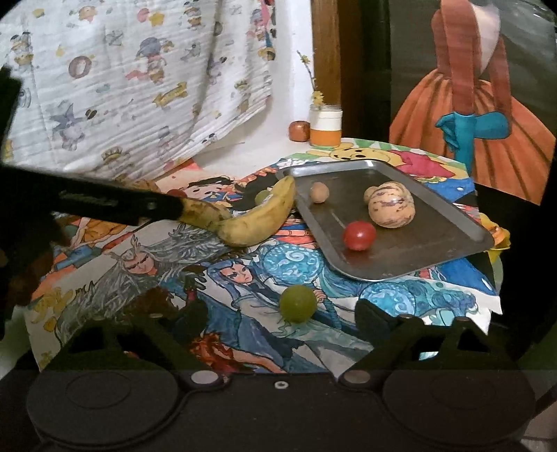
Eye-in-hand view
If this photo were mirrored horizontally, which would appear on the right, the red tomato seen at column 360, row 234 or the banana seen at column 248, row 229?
The banana

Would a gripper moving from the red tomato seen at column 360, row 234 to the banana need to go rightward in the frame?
No

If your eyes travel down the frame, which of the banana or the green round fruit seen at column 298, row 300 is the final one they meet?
The green round fruit

